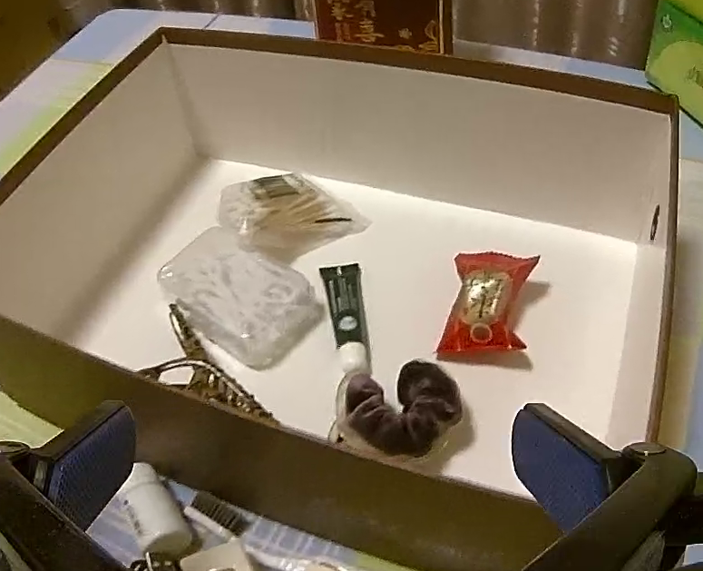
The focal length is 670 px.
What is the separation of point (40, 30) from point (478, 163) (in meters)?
1.111

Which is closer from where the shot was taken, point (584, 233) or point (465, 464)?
point (465, 464)

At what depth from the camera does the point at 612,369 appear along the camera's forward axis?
1.171 feet

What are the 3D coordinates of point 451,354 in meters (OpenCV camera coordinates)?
(0.055, 0.038, 0.371)

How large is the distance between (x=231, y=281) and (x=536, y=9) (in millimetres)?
1195

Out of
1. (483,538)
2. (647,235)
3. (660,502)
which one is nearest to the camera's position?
(660,502)

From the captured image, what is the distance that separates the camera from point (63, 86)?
59.9 centimetres

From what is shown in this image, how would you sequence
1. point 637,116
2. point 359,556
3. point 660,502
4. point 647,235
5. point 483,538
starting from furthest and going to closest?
point 647,235
point 637,116
point 359,556
point 483,538
point 660,502

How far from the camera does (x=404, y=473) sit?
210 mm

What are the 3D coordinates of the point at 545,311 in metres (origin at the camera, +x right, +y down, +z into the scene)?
(0.114, 0.016, 0.386)

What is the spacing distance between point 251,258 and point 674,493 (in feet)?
1.102

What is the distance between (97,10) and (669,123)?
4.328 ft

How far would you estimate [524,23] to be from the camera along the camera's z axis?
4.443 feet

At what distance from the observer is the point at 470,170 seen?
419 mm

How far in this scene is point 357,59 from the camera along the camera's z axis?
1.267 ft

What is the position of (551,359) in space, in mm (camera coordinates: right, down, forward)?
(112, 42, 365)

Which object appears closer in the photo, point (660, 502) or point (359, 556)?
point (660, 502)

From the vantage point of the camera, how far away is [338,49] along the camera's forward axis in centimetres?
38.6

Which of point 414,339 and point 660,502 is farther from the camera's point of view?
point 414,339

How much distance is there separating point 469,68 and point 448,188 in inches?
3.69

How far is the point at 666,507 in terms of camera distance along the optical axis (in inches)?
2.97

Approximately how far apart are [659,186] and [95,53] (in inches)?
21.90

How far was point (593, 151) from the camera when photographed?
0.370 m
